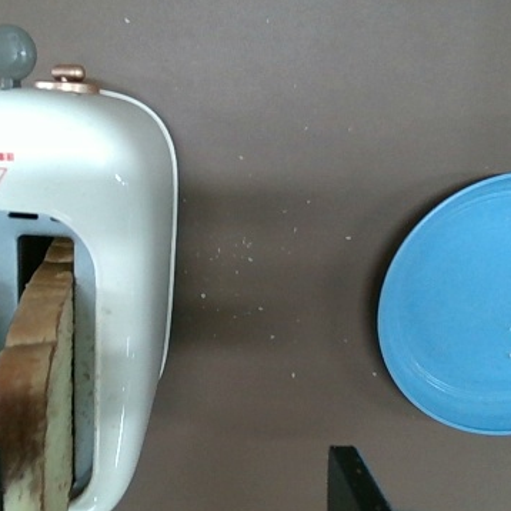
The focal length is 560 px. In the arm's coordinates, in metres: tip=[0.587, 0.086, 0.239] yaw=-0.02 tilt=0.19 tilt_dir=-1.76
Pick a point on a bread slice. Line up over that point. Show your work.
Bread slice: pixel (30, 427)
Spot straight below the gripper: (198, 240)
Error right in the image ~ -0.048 m
Error up in the image ~ -0.003 m
Image right, in the arm's axes = (cos(yaw), sin(yaw)) = (cos(-0.02), sin(-0.02)) = (1.000, -0.020)
Image up, in the arm's axes = (-sin(yaw), cos(yaw)) = (0.020, 1.000)
Move = error right * image right + error up * image up = -0.048 * (1.000, -0.020) + (-0.003) * (0.020, 1.000) = (-0.048, -0.002) m
Goal = tip + move = (0.587, 0.086) + (-0.048, -0.002) = (0.539, 0.084) m
Distance to move = sqrt((-0.048)**2 + (-0.002)**2) = 0.048 m
Lined up to begin with (within 0.02 m)? 0.048 >= 0.02, so no
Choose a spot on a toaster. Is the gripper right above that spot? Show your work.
Toaster: pixel (17, 167)
Spot straight below the gripper: (198, 240)
Error right in the image ~ -0.068 m
Error up in the image ~ 0.076 m
Image right, in the arm's axes = (cos(yaw), sin(yaw)) = (cos(-0.02), sin(-0.02)) = (1.000, -0.020)
Image up, in the arm's axes = (-sin(yaw), cos(yaw)) = (0.020, 1.000)
Move = error right * image right + error up * image up = -0.068 * (1.000, -0.020) + 0.076 * (0.020, 1.000) = (-0.066, 0.077) m
Goal = tip + move = (0.587, 0.086) + (-0.066, 0.077) = (0.521, 0.163) m
Distance to move = sqrt((-0.066)**2 + 0.077**2) = 0.101 m
Lined up (within 0.02 m)? 0.101 >= 0.02, so no
